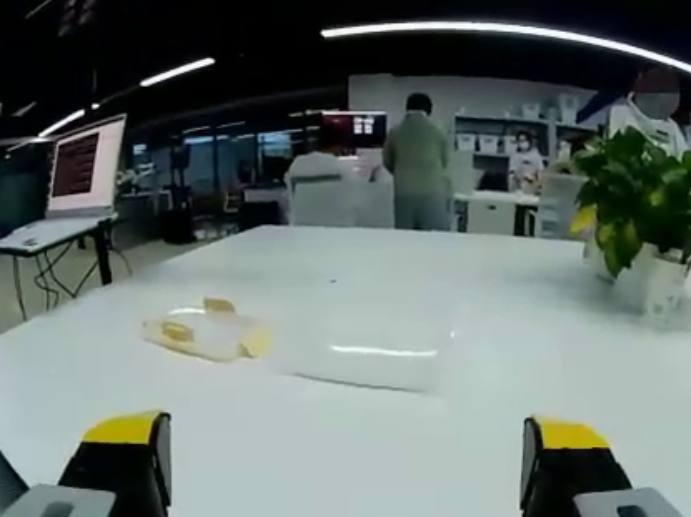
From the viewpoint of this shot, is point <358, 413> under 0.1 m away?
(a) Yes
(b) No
(b)

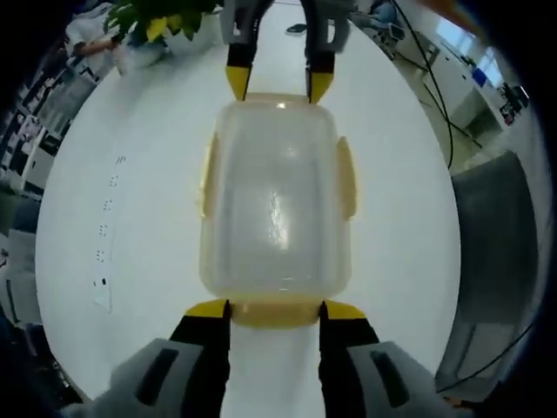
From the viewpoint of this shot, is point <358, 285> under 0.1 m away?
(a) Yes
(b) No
(b)

